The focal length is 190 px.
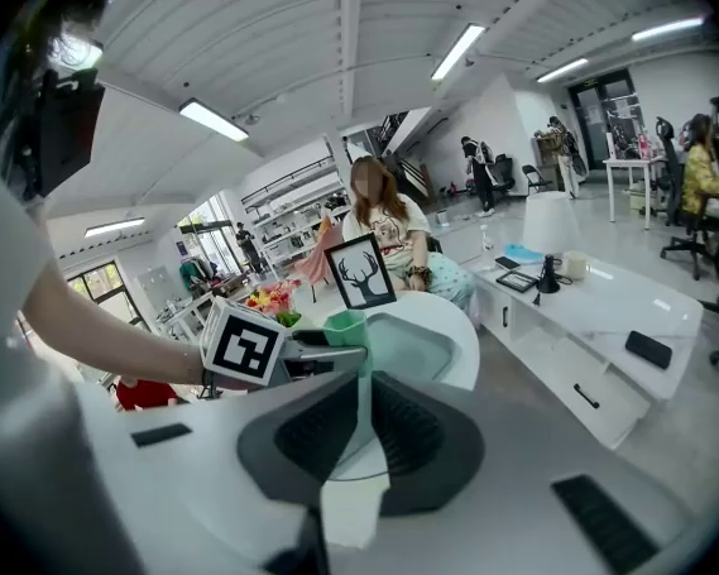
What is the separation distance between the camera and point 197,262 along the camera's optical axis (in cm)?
361.3

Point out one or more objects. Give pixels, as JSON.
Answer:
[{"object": "long white bench", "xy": [608, 305]}]

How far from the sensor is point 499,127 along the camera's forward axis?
8.905 feet

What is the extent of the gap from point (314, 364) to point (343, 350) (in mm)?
41

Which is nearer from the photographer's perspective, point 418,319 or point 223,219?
point 418,319

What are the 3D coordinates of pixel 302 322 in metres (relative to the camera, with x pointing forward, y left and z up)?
(0.481, 0.147, -0.092)

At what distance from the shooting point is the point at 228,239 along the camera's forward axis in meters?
4.301

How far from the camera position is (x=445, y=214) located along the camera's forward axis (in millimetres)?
3755

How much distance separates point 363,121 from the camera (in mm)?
3029

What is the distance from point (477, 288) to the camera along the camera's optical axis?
94.6cm

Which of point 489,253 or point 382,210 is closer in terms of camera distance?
point 489,253

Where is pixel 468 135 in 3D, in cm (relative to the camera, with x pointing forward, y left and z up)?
(352.2, -266.8, 369.5)

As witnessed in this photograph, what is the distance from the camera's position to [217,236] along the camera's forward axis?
418.6 cm

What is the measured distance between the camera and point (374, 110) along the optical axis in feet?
9.599

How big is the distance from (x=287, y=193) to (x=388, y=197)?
10.597 feet

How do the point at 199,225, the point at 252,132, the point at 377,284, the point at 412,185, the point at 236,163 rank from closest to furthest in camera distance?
the point at 377,284
the point at 252,132
the point at 236,163
the point at 199,225
the point at 412,185

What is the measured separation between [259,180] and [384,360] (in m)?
5.106

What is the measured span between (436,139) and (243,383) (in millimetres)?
6523
